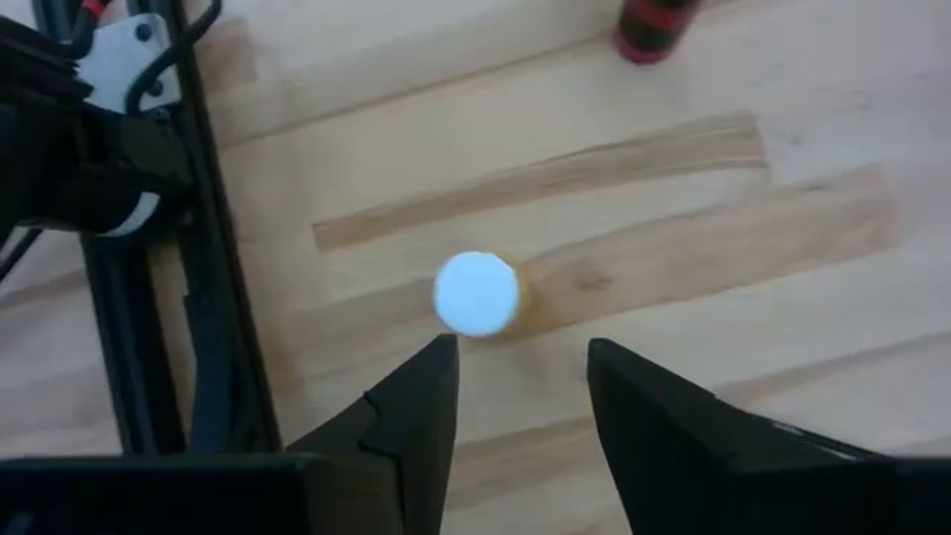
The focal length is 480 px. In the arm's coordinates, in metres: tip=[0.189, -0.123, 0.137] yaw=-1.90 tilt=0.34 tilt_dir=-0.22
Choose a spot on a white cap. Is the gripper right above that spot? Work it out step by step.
White cap: pixel (479, 293)
Spot straight below the gripper: (517, 330)
Offset right in the image ≈ -0.012 m
Offset up in the image ≈ 0.012 m
Image right, in the arm's axes = (cos(yaw), sin(yaw)) = (cos(-1.90), sin(-1.90)) = (-0.323, -0.946)
Image up, in the arm's axes = (-sin(yaw), cos(yaw)) = (0.946, -0.323)
Move = offset right × image right + offset up × image up = -0.012 × (-0.323, -0.946) + 0.012 × (0.946, -0.323) = (0.015, 0.007) m
New position = tip + move = (0.189, -0.123) + (0.015, 0.007) = (0.204, -0.116) m
Distance to move = √(0.015² + 0.007²) = 0.017 m
Lined up (within 0.02 m)? 0.017 < 0.02, so yes
